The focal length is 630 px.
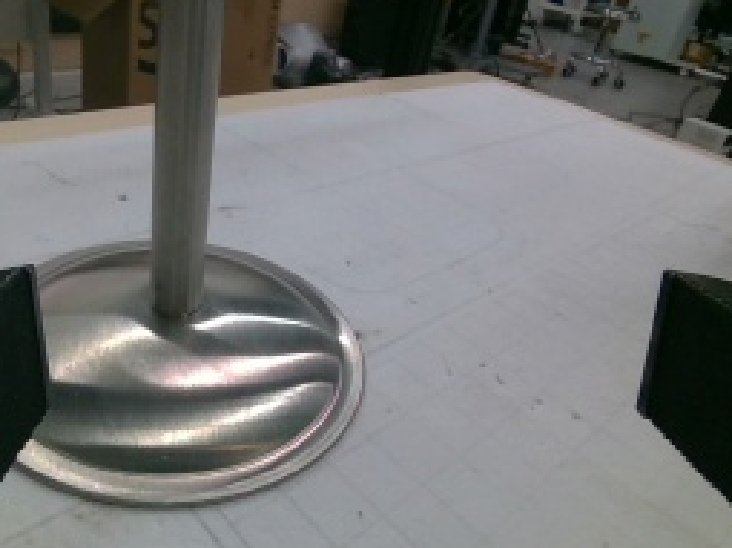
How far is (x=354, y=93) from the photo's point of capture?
63.1cm

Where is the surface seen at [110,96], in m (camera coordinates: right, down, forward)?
(-0.699, -0.488, 1.617)

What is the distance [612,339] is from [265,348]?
0.170m

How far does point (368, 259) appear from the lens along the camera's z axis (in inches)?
12.90

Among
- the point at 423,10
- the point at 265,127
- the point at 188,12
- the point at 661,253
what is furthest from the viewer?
the point at 423,10

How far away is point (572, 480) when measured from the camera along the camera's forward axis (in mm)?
222

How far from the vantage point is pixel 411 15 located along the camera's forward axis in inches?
81.52

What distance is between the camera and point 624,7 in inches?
157.45

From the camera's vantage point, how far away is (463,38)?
354.1 centimetres

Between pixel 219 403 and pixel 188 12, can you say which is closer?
pixel 188 12

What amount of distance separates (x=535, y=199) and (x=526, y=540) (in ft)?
1.000

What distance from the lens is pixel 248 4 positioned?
63.96 inches

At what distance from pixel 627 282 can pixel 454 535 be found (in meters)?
0.226

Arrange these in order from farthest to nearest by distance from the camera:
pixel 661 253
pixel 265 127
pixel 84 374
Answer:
pixel 265 127, pixel 661 253, pixel 84 374

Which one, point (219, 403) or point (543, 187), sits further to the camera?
point (543, 187)

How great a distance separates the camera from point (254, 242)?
31.7cm

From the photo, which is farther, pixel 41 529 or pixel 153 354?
pixel 153 354

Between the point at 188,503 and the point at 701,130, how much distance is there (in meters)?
3.260

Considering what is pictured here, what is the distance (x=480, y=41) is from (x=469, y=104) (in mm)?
2978

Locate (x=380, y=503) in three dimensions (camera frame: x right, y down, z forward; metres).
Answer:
(0.004, 0.070, 0.194)

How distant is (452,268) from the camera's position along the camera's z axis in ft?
1.113

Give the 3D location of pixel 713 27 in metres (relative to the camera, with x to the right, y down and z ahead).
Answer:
(1.990, -1.434, 3.855)

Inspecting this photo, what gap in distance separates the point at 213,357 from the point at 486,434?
0.102 metres
